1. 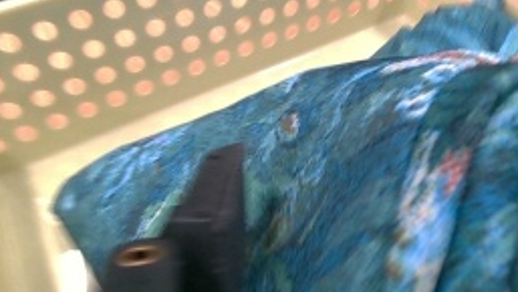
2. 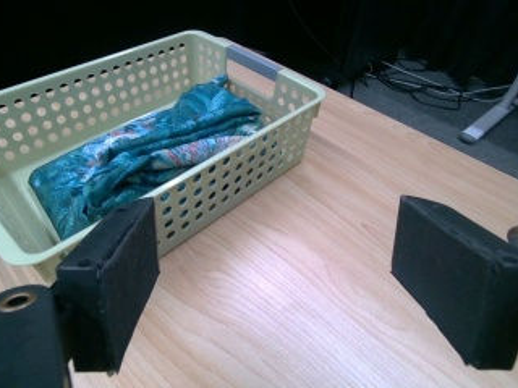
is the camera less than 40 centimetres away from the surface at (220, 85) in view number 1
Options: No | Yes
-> Yes
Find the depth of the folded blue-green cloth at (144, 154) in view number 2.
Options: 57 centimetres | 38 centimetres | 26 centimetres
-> 26 centimetres
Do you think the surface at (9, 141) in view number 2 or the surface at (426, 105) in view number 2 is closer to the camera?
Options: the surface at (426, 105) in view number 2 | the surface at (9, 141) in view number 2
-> the surface at (9, 141) in view number 2
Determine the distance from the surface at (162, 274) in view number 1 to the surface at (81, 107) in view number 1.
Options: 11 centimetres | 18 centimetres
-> 18 centimetres
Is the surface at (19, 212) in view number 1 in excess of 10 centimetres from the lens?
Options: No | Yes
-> Yes
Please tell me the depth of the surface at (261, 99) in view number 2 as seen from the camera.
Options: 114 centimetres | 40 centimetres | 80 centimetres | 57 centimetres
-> 40 centimetres
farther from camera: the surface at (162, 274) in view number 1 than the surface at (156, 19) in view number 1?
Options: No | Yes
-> No
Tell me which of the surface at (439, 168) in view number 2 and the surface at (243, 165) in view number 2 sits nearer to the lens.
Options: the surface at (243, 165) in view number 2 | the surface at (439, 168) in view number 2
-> the surface at (243, 165) in view number 2
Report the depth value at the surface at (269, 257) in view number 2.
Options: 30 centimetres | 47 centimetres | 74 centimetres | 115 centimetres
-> 30 centimetres
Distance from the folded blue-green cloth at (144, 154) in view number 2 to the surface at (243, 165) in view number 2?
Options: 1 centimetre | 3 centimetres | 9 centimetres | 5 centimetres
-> 9 centimetres
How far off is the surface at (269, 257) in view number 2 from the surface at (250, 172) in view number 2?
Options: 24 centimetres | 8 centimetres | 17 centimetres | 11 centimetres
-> 8 centimetres
